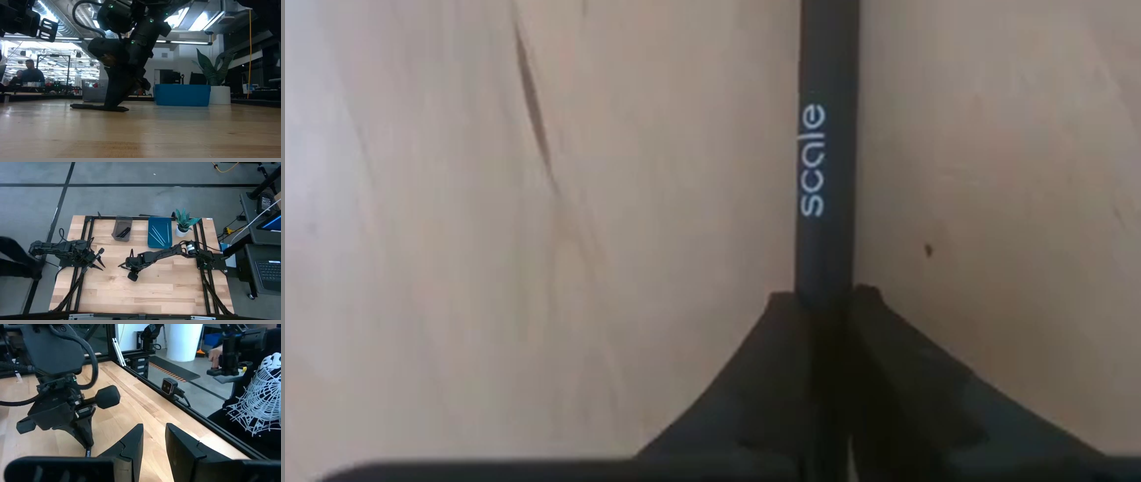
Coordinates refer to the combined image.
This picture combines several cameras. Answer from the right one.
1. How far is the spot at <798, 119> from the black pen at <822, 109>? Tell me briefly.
Just about 0.4 cm.
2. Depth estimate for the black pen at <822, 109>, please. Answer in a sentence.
It's roughly 8.7 cm from the lens.
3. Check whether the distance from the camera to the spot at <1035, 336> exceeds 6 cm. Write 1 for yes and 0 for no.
1
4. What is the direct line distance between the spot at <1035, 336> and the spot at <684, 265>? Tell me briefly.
Close to 5.0 cm.
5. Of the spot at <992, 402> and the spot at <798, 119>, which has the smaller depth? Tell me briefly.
Looks like the spot at <992, 402>.
